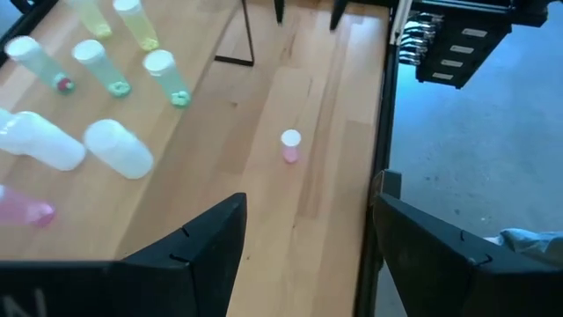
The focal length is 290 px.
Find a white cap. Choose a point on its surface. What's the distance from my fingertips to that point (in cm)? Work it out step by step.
Where the fingertips would meet: at (310, 211), depth ≈ 11.0 cm
White cap: at (159, 62), depth ≈ 26.6 cm
Ahead = object depth - fingertip depth = 26.6 - 11.0 = 15.6 cm
Right of the fingertips ≈ -12.7 cm
Down from the fingertips ≈ -11.2 cm
Distance = √(ahead² + right² + down²) = √(15.6² + (-12.7)² + (-11.2)²) = 23.0 cm
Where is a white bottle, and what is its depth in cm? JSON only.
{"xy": [30, 135], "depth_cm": 23.7}
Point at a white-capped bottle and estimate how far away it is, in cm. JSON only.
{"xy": [89, 52], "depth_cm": 27.4}
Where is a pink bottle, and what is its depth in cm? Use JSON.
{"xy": [24, 210], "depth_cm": 23.4}
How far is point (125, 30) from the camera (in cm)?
37.1
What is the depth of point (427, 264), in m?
0.073
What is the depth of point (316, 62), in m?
0.534
